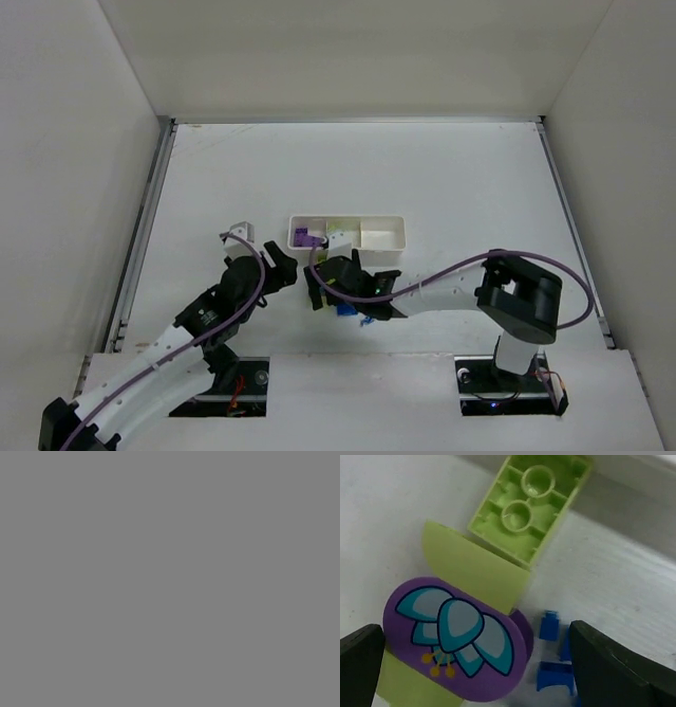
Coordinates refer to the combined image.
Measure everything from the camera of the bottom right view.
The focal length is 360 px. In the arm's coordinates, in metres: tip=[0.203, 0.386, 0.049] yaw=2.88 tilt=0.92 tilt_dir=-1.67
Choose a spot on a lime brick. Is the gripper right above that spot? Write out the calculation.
Lime brick: pixel (527, 499)
Going straight down, the gripper lands at: (475, 630)
Offset right in the picture ≈ 0.022 m
Offset up in the picture ≈ 0.053 m
Picture right, in the arm's axes = (cos(yaw), sin(yaw)) = (cos(2.88), sin(2.88)) = (-0.966, 0.259)
Picture up, in the arm's axes = (-sin(yaw), cos(yaw)) = (-0.259, -0.966)
Move = offset right × picture right + offset up × picture up = 0.022 × (-0.966, 0.259) + 0.053 × (-0.259, -0.966) = (-0.035, -0.045) m
Target = tip + move = (0.203, 0.386) + (-0.035, -0.045) = (0.168, 0.341) m
Length of the move = √((-0.035)² + (-0.045)²) = 0.057 m
Lined up (within 0.02 m)? 0.057 ≥ 0.02, so no
